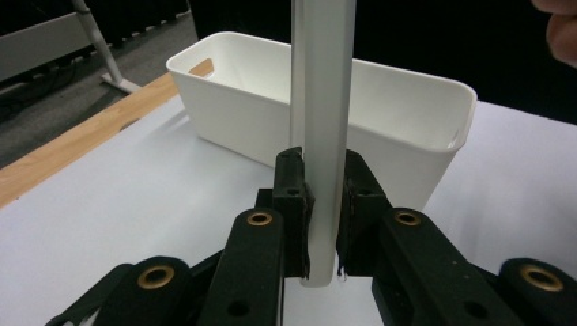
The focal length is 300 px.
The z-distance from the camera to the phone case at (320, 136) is 73 millimetres.
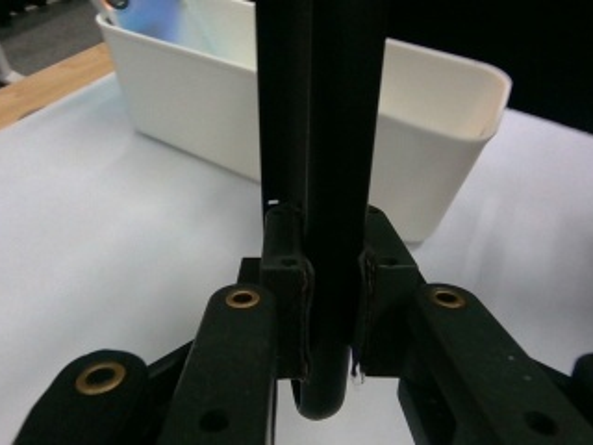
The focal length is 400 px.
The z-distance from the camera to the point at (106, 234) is 266 millimetres.
